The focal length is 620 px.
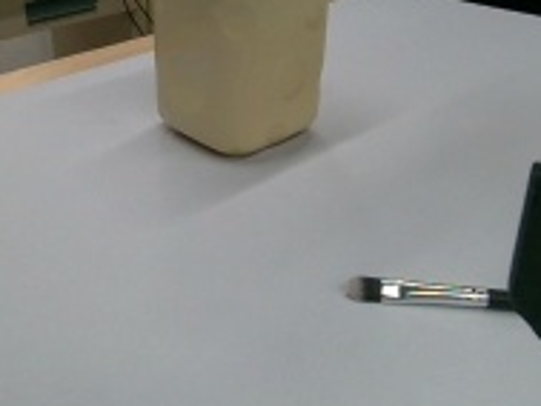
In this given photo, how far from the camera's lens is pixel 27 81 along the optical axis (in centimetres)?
50.7

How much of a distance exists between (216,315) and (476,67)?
352 mm

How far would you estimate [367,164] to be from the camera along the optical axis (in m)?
0.370

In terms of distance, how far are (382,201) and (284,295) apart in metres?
0.094

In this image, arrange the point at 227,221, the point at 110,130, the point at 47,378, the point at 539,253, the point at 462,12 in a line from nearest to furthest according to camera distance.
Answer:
the point at 539,253
the point at 47,378
the point at 227,221
the point at 110,130
the point at 462,12

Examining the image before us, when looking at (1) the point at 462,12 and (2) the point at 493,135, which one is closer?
(2) the point at 493,135

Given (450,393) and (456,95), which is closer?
(450,393)

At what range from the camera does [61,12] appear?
1556 millimetres

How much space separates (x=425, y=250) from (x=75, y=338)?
161 mm

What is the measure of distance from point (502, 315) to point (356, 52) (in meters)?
0.316

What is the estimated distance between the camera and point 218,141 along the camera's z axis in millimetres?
356

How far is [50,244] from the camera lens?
284 mm

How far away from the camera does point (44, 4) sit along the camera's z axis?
150.7 cm

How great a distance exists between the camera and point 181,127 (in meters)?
0.372

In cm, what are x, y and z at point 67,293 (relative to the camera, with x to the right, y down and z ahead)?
(-8.6, 3.9, 25.7)

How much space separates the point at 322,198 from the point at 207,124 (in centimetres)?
7.7

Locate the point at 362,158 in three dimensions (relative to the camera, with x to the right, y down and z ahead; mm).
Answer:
(51, -26, 374)

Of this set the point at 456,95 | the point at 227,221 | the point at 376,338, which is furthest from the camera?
the point at 456,95

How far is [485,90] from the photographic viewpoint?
47.3 centimetres

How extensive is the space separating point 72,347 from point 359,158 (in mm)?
206

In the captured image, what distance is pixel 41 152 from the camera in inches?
14.17

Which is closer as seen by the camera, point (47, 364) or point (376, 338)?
point (47, 364)

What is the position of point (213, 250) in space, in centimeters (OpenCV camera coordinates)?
(-2.7, 2.2, 29.0)
